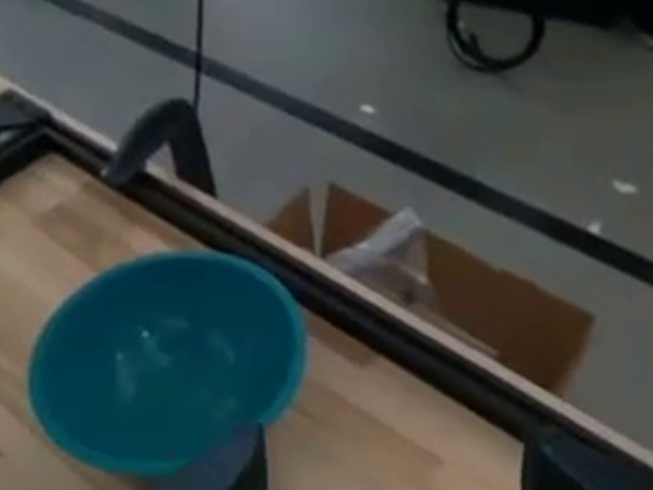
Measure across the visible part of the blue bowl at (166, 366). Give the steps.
Actual size ≈ 15.2 cm
Edge pixels: (38, 421), (288, 296)
Size in the image = √((288 − 38)² + (421 − 296)²) = 280 px
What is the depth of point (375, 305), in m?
0.493
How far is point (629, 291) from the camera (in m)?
1.692
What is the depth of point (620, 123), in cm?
209.8
